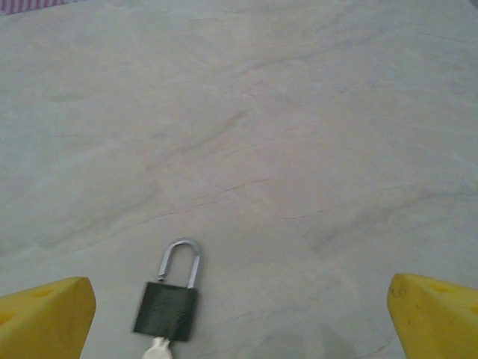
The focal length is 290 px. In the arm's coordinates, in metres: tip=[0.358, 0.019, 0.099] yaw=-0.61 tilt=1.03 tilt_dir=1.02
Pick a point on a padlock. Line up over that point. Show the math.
Padlock: pixel (166, 311)
Spot straight below the gripper: (255, 324)
Error right in the image ≈ -0.050 m
Error up in the image ≈ 0.007 m
Image right, in the arm's axes = (cos(yaw), sin(yaw)) = (cos(-0.61), sin(-0.61)) = (0.820, -0.573)
Image up, in the arm's axes = (-sin(yaw), cos(yaw)) = (0.573, 0.820)
Move = error right × image right + error up × image up = -0.050 × (0.820, -0.573) + 0.007 × (0.573, 0.820) = (-0.037, 0.034) m
Target = tip + move = (0.358, 0.019) + (-0.037, 0.034) = (0.321, 0.053) m
Distance to move = √((-0.037)² + 0.034²) = 0.050 m
Already lined up (within 0.02 m)? 0.050 ≥ 0.02, so no
